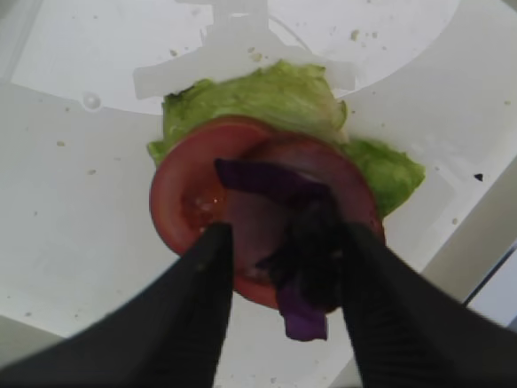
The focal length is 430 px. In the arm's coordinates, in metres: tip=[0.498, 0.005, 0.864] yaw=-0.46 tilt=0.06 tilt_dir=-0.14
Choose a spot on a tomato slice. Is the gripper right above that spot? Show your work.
Tomato slice: at (191, 197)
Going straight down, the gripper lands at: (286, 242)
Gap right in the picture: about -0.032 m
Gap up in the picture: about -0.003 m
Picture right, in the arm's axes = (cos(yaw), sin(yaw)) = (cos(-0.46), sin(-0.46)) = (0.896, -0.444)
Picture up, in the arm's axes = (-sin(yaw), cos(yaw)) = (0.444, 0.896)
Move = gap right * picture right + gap up * picture up = -0.032 * (0.896, -0.444) + (-0.003) * (0.444, 0.896) = (-0.030, 0.012) m
Goal = tip + move = (0.498, 0.005) + (-0.030, 0.012) = (0.468, 0.017) m
Length of the move = sqrt((-0.030)^2 + 0.012^2) = 0.032 m
Lined up (within 0.02 m)? 0.032 >= 0.02, so no
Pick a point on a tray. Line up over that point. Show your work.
Tray: at (80, 255)
Going straight down, the gripper lands at: (286, 242)
Gap right in the picture: about -0.088 m
Gap up in the picture: about -0.043 m
Picture right, in the arm's axes = (cos(yaw), sin(yaw)) = (cos(-0.46), sin(-0.46)) = (0.896, -0.444)
Picture up, in the arm's axes = (-sin(yaw), cos(yaw)) = (0.444, 0.896)
Move = gap right * picture right + gap up * picture up = -0.088 * (0.896, -0.444) + (-0.043) * (0.444, 0.896) = (-0.098, 0.001) m
Goal = tip + move = (0.498, 0.005) + (-0.098, 0.001) = (0.400, 0.006) m
Length of the move = sqrt((-0.098)^2 + 0.001^2) = 0.098 m
Lined up before the move (within 0.02 m)? 0.098 >= 0.02, so no
